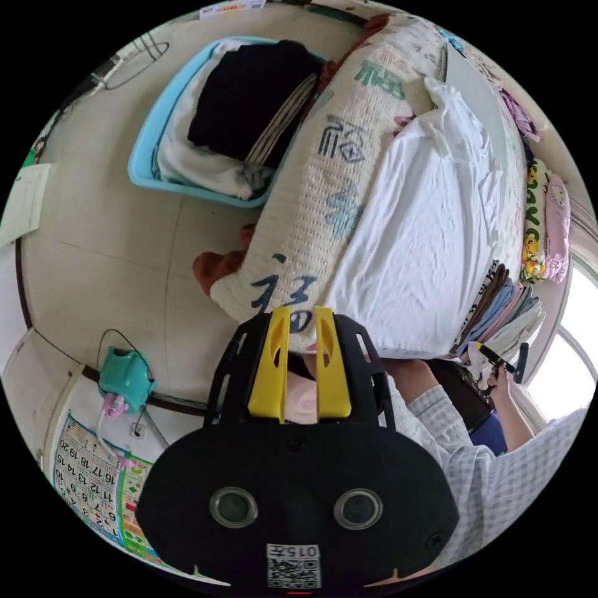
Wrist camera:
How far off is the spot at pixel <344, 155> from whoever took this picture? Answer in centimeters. Approx. 16.7 cm.
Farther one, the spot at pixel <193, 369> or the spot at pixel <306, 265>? The spot at pixel <193, 369>.
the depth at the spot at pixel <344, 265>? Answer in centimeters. Approx. 22.2 cm.
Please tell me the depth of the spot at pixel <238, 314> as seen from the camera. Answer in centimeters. Approx. 26.1 cm.
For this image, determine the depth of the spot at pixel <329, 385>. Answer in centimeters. Approx. 7.0 cm.
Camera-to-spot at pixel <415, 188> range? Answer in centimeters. Approx. 19.2 cm.
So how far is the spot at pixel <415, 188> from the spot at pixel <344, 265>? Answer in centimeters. Approx. 17.0 cm.
